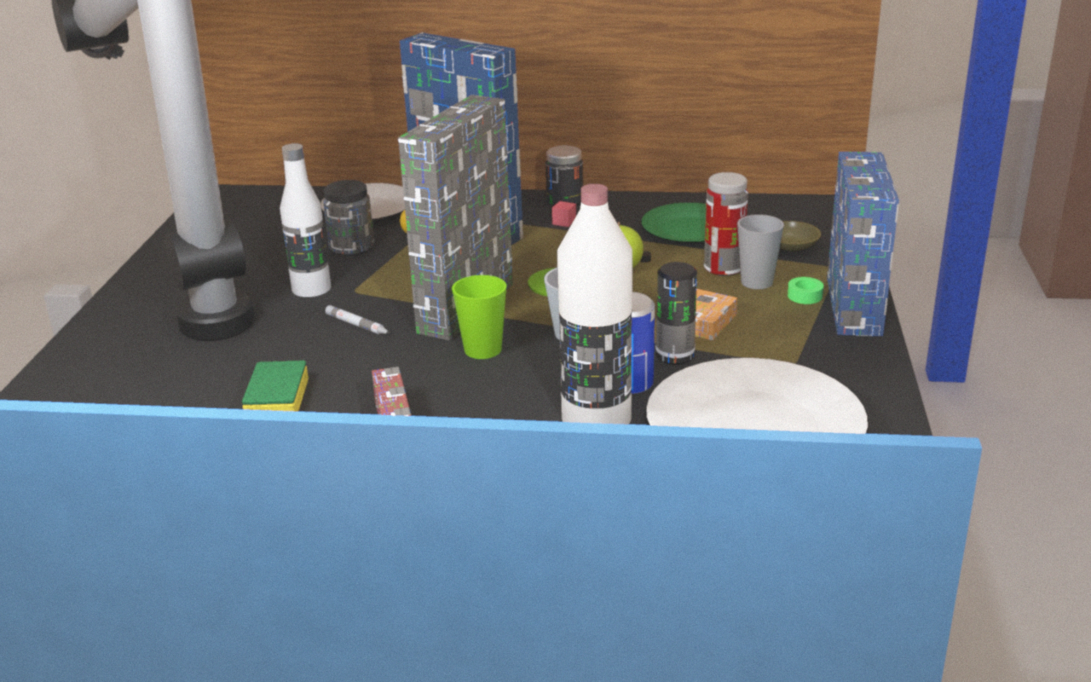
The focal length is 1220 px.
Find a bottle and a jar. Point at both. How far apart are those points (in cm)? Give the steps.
Bottle: pixel (303, 228), depth ≈ 181.7 cm
Jar: pixel (724, 222), depth ≈ 184.1 cm
Difference in the image plane ≈ 63.4 cm
Depth difference = 184.1 − 181.7 = 2.4 cm
Straight-line distance = √(difference in the image plane² + depth difference²) = √(63.4² + 2.4²) = 63.4 cm
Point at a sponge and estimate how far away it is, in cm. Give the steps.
Pixel: (276, 386)
Edges: (249, 384), (305, 386)
Apparent size = √((305 − 249)² + (386 − 384)²) = 56 px
Physical size ≈ 7.4 cm
Distance from the camera = focal length × physical size / apparent size = 1220 × 7.4 / 56 = 161.2 cm
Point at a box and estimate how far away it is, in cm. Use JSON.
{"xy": [455, 206], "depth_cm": 167.5}
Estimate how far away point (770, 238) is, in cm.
180.0
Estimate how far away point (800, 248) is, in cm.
194.1
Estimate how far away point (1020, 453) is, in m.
2.940
